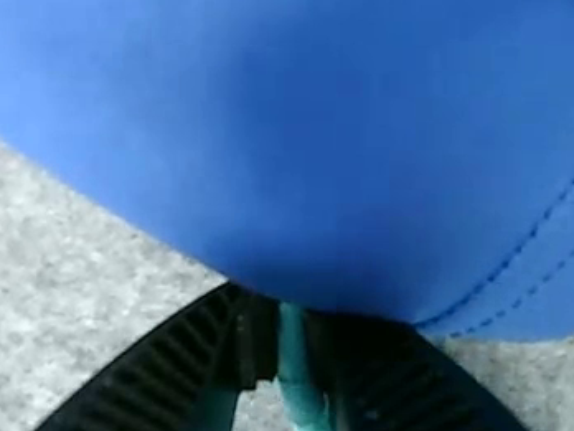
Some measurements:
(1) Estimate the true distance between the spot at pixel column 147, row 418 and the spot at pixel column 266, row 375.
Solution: 0.028 m
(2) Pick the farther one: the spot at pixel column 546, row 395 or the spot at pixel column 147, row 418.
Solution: the spot at pixel column 546, row 395
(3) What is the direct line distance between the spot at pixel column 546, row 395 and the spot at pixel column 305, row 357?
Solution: 0.043 m
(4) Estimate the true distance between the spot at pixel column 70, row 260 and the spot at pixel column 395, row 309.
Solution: 0.049 m
